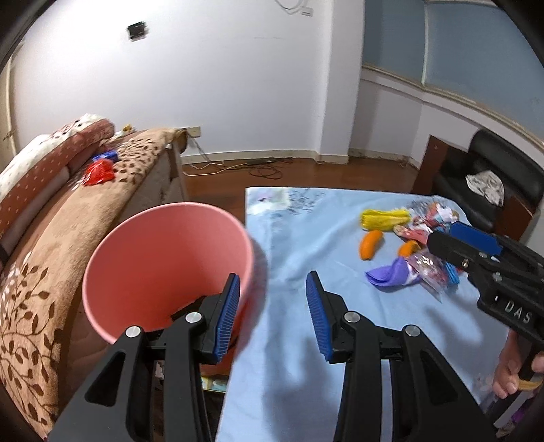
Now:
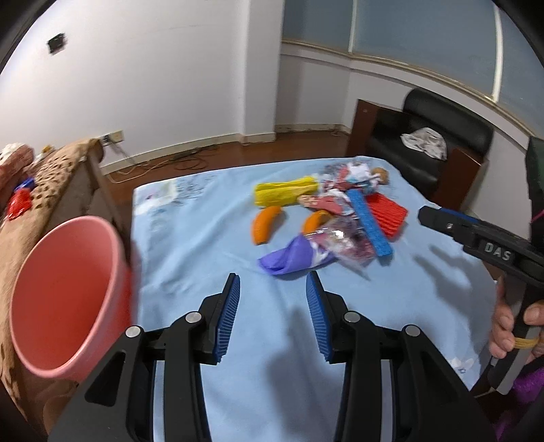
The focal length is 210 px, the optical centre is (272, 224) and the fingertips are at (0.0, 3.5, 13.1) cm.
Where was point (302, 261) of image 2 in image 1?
[401, 278]
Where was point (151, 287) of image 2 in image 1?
[278, 281]
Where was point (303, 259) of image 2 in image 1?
[401, 277]
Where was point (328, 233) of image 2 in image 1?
[421, 259]
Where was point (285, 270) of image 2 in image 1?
[389, 283]
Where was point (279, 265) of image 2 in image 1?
[386, 279]
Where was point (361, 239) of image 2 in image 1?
[441, 268]
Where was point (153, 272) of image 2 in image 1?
[277, 268]
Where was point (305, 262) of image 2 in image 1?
[402, 279]
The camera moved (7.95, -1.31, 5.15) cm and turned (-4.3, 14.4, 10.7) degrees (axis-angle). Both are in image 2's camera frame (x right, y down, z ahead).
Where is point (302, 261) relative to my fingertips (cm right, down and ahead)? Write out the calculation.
Same point in image 1: (401, 278)
Lens distortion: too large to triangulate
Depth: about 20.9 cm
Right of the camera: about 3.1 cm
Down from the camera: about 3.8 cm
From the fingertips = (right, down, depth) - fingertips = (3.1, 3.8, 20.9) - (0.0, 3.5, 13.1) = (3.1, 0.3, 7.8) cm
Between the fingers? no
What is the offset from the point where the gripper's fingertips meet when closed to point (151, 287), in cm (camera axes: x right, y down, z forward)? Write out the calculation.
Same point in image 1: (278, 281)
Lens distortion: too large to triangulate
Depth: about 17.7 cm
Right of the camera: about -12.1 cm
Down from the camera: about 6.4 cm
From the fingertips = (right, down, depth) - fingertips = (-12.1, 6.4, 17.7) - (0.0, 3.5, 13.1) = (-12.1, 2.9, 4.6) cm
Between the fingers? no
